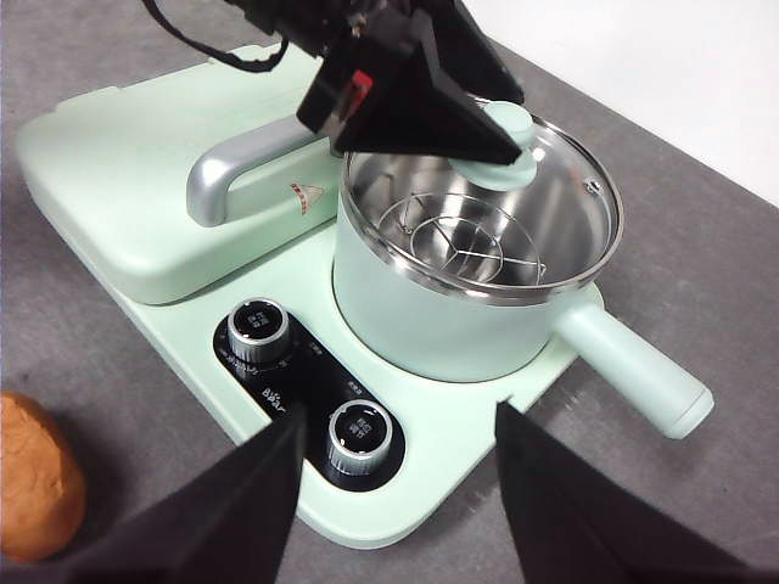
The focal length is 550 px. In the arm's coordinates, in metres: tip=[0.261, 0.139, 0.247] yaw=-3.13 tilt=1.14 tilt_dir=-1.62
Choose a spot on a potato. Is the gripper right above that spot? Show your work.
Potato: at (44, 487)
Where the gripper would land: below the picture
Offset right in the picture ~ -0.150 m
Offset up in the picture ~ 0.051 m
Picture right, in the arm's axes = (cos(yaw), sin(yaw)) = (cos(-3.13), sin(-3.13)) = (-1.000, -0.012)
Picture up, in the arm's axes = (-sin(yaw), cos(yaw)) = (0.012, -1.000)
Move = offset right * picture right + offset up * picture up = -0.150 * (-1.000, -0.012) + 0.051 * (0.012, -1.000) = (0.151, -0.049) m
Target = tip + move = (0.261, 0.139) + (0.151, -0.049) = (0.412, 0.090) m
Length of the move = sqrt(0.151**2 + (-0.049)**2) = 0.159 m
Lined up (within 0.02 m)? 0.159 >= 0.02, so no
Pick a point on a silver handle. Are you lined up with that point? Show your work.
Silver handle: at (252, 149)
Where the gripper would land: below the picture
Offset right in the picture ~ -0.077 m
Offset up in the picture ~ 0.217 m
Picture right, in the arm's axes = (cos(yaw), sin(yaw)) = (cos(-3.13), sin(-3.13)) = (-1.000, -0.012)
Picture up, in the arm's axes = (-sin(yaw), cos(yaw)) = (0.012, -1.000)
Move = offset right * picture right + offset up * picture up = -0.077 * (-1.000, -0.012) + 0.217 * (0.012, -1.000) = (0.080, -0.216) m
Target = tip + move = (0.261, 0.139) + (0.080, -0.216) = (0.341, -0.077) m
Length of the move = sqrt(0.080**2 + (-0.216)**2) = 0.230 m
Lined up (within 0.02 m)? 0.230 >= 0.02, so no
